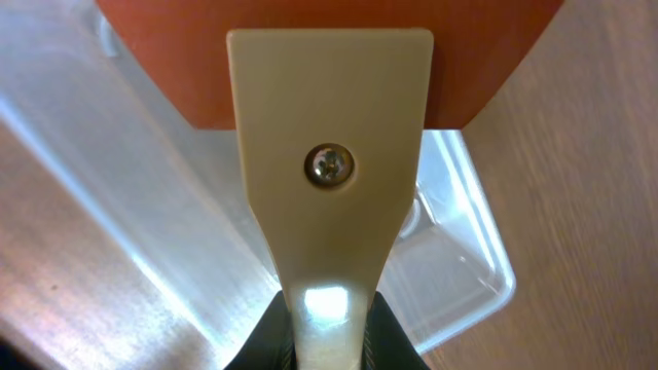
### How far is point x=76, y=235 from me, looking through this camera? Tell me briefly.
The camera is 279 mm from point x=76, y=235.

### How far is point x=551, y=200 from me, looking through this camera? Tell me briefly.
The camera is 316 mm from point x=551, y=200.

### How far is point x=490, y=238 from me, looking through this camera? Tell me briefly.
The camera is 321 mm from point x=490, y=238.

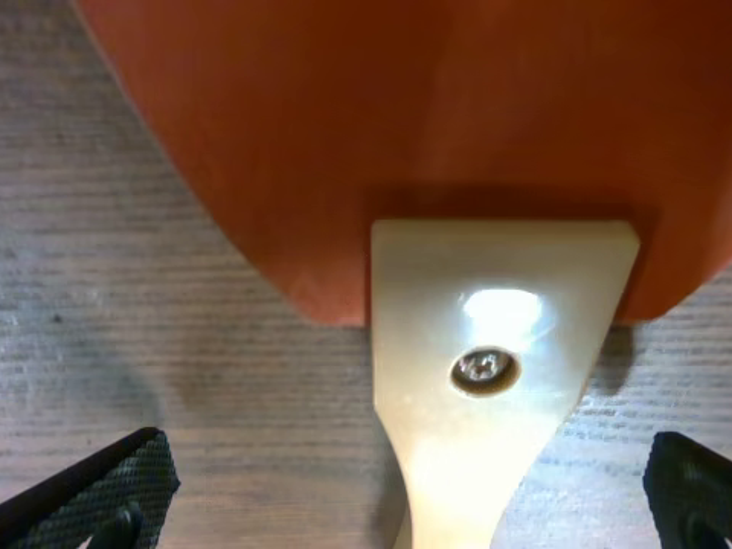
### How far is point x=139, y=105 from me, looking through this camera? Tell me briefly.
The camera is 55 mm from point x=139, y=105.

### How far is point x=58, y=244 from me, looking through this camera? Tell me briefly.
The camera is 82 mm from point x=58, y=244.

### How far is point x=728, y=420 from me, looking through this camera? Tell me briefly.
The camera is 105 mm from point x=728, y=420.

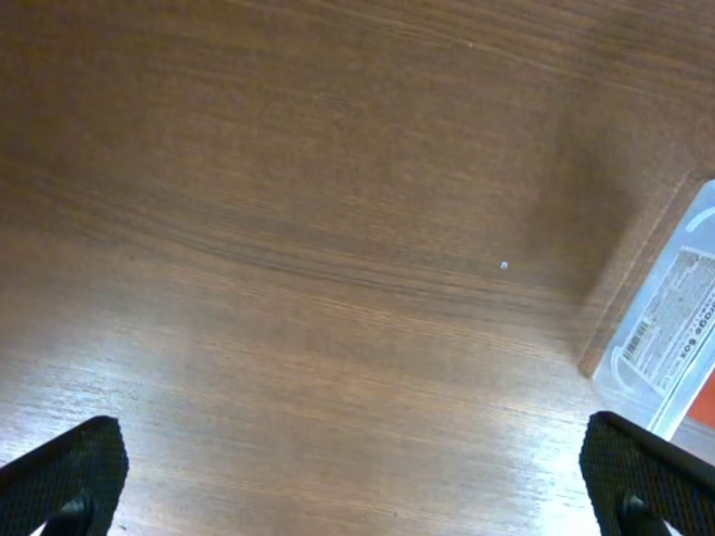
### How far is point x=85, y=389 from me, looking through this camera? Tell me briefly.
The camera is 361 mm from point x=85, y=389.

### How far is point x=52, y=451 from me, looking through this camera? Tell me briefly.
The camera is 76 mm from point x=52, y=451.

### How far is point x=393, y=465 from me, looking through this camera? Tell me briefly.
The camera is 369 mm from point x=393, y=465.

